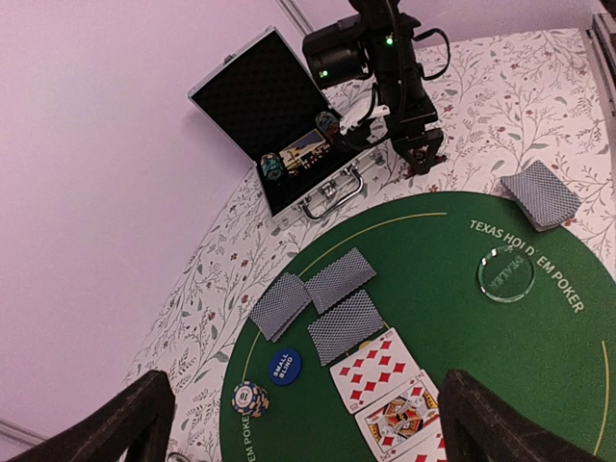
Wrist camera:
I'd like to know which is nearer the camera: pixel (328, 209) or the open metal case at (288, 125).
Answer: Pixel (328, 209), by the look of it.
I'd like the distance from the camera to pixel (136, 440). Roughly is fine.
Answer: 7 cm or so.
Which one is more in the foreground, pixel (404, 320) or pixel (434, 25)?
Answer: Pixel (404, 320) is closest.
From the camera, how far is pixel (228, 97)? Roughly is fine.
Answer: I'd estimate 57 cm.
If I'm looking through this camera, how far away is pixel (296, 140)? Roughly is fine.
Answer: Around 66 cm.
